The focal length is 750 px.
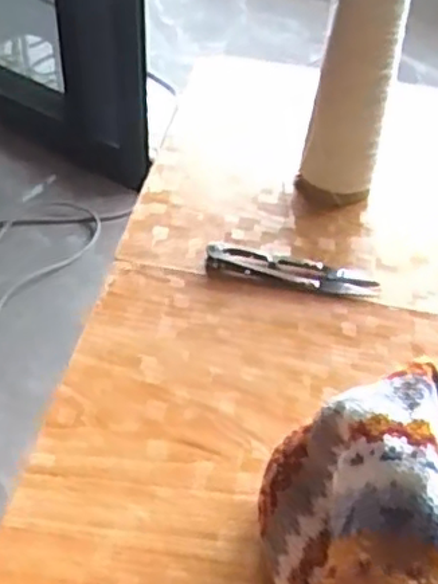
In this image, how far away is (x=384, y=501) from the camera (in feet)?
0.769

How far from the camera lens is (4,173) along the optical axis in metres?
1.370

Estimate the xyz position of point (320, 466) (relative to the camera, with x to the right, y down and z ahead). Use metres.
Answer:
(0.041, 0.070, 0.296)

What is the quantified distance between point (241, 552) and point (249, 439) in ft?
0.200

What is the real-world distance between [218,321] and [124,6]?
1.019 meters

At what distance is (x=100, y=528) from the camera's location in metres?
0.327

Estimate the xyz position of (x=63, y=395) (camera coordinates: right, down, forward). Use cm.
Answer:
(-7.9, 5.3, 38.1)

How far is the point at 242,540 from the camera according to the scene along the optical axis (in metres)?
0.327

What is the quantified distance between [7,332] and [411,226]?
2.101 ft

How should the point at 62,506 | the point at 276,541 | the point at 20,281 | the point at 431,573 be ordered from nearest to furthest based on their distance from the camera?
the point at 431,573 → the point at 276,541 → the point at 62,506 → the point at 20,281

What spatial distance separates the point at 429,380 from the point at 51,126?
132.1 centimetres

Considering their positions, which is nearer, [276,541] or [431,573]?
[431,573]

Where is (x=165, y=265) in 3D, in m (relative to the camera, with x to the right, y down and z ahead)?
(-0.032, -0.016, 0.460)

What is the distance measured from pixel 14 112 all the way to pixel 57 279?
1.529 ft

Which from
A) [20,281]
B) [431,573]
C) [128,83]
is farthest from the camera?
[128,83]

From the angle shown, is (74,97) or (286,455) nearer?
(286,455)

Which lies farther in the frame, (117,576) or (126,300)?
(126,300)

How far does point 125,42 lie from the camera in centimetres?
133.0

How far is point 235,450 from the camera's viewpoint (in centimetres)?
36.1

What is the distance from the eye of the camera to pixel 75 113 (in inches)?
57.91

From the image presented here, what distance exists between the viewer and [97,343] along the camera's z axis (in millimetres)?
407

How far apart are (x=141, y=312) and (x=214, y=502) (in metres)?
0.128

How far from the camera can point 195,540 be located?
0.325 m
